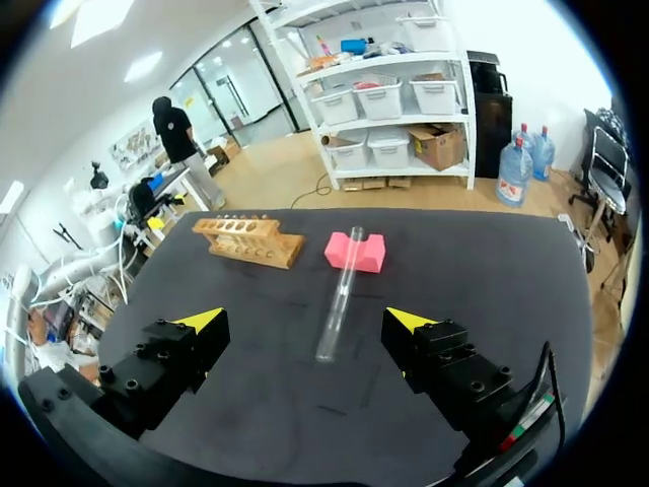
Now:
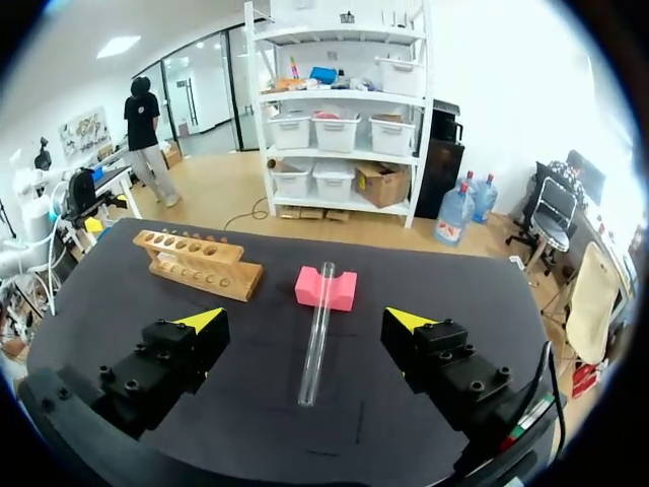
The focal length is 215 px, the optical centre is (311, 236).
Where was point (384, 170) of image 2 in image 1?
[437, 131]
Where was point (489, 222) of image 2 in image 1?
[551, 179]
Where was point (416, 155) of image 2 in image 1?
[465, 112]
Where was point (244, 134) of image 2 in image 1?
[297, 116]
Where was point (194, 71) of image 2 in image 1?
[230, 68]
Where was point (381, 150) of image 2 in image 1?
[429, 111]
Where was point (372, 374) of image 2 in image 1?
hidden
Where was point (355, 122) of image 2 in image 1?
[396, 87]
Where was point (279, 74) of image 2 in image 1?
[311, 54]
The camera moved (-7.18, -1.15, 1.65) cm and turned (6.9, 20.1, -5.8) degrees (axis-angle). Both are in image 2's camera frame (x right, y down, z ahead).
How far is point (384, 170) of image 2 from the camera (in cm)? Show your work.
Same point in image 1: (437, 131)
Lens distortion: too large to triangulate
Depth by eye ≈ 145.1 cm
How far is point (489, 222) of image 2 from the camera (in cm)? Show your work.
Same point in image 1: (551, 179)
Lens distortion: too large to triangulate
Depth by eye ≈ 163.7 cm
